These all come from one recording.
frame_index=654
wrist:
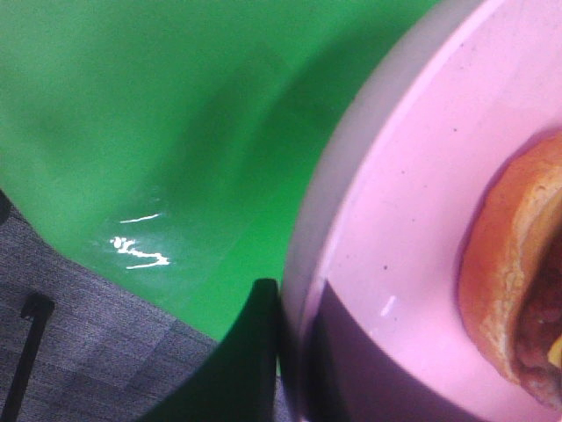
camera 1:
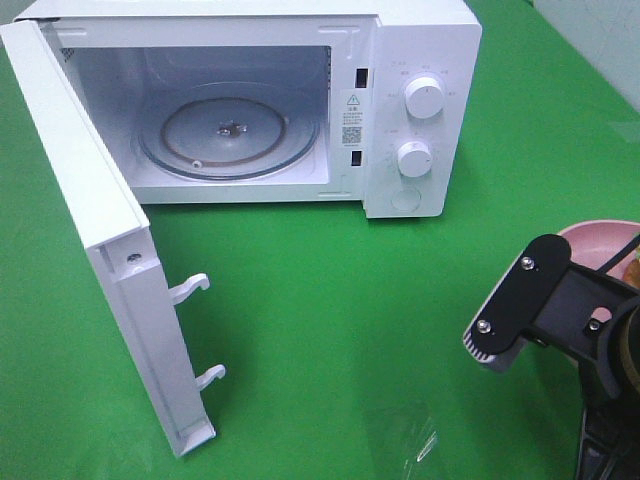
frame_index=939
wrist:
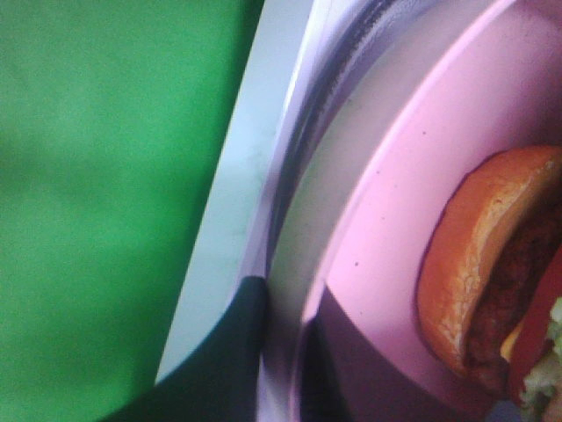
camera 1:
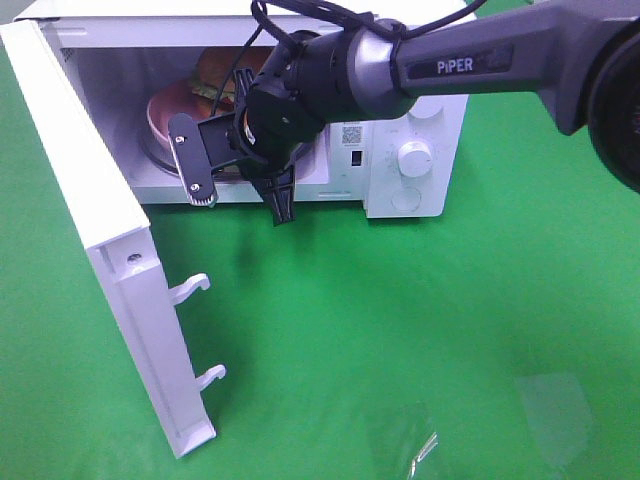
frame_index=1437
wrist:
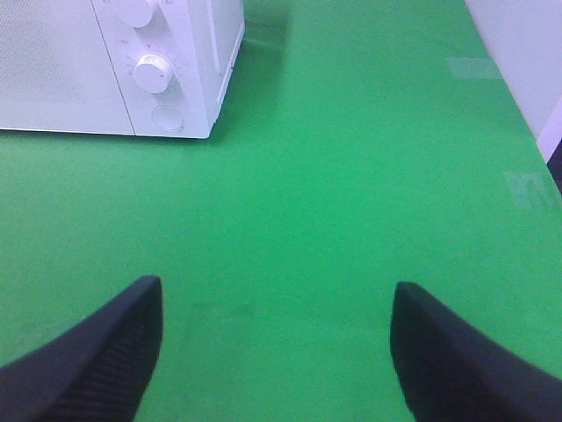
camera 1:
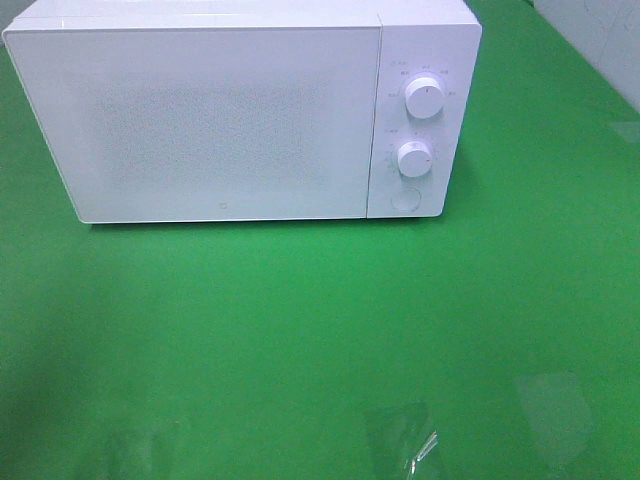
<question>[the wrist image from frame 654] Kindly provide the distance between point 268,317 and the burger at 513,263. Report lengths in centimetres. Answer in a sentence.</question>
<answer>The segment joining point 268,317 and the burger at 513,263 has a length of 9.0 cm.</answer>
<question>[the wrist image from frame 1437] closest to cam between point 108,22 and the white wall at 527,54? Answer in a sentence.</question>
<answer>Of point 108,22 and the white wall at 527,54, the camera is closer to point 108,22.</answer>
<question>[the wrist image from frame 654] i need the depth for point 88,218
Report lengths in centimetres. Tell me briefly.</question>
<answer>Point 88,218 appears at a camera distance of 18.1 cm.</answer>
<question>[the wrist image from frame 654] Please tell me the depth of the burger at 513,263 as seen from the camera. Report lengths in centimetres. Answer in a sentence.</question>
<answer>The distance from the camera to the burger at 513,263 comes out to 14.1 cm.</answer>
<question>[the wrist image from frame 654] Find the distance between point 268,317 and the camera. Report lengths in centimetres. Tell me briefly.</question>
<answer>The camera sees point 268,317 at a depth of 9.5 cm.</answer>
